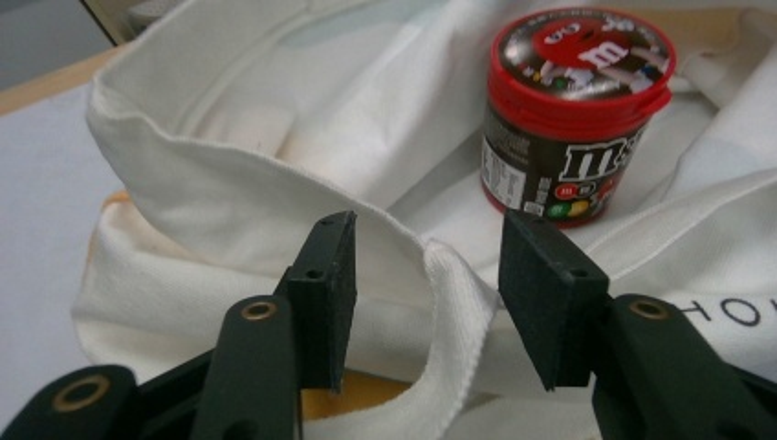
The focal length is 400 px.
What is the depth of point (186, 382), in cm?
6.5
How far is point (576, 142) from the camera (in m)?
0.141
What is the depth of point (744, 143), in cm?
14.4
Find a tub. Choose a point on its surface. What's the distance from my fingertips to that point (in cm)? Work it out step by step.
Where the fingertips would meet: pixel (424, 242), depth ≈ 11.2 cm
Tub: pixel (574, 114), depth ≈ 13.2 cm
Forward = object depth - fingertip depth = 13.2 - 11.2 = 2.0 cm
Right of the fingertips ≈ 5.2 cm
Down from the fingertips ≈ -4.2 cm
Total distance = √(forward² + right² + down²) = √(2.0² + 5.2² + (-4.2)²) = 7.0 cm
